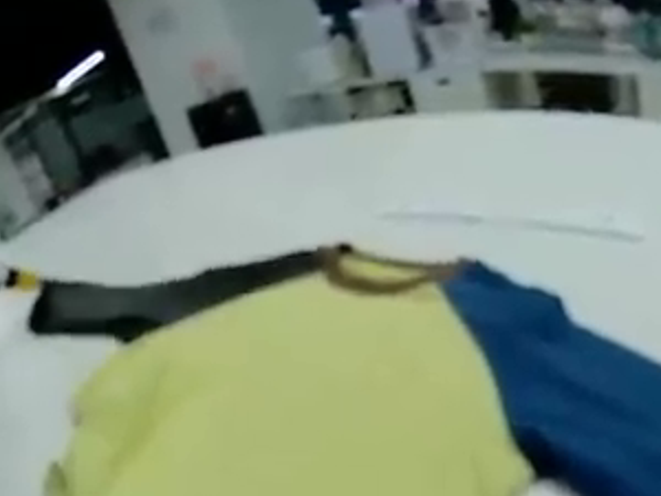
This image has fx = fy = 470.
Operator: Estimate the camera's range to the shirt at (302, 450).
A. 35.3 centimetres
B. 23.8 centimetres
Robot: B.
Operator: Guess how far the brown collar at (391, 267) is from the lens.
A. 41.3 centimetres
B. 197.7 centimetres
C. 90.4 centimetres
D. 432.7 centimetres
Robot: A.
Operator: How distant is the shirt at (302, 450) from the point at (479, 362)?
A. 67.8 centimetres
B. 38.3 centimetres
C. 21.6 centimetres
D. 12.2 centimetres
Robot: D.
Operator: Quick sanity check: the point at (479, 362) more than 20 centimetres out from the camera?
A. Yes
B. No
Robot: A.
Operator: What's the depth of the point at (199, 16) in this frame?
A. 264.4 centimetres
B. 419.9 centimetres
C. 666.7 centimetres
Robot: A.
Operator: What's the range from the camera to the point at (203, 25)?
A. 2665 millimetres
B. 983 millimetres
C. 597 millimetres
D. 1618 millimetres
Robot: A.
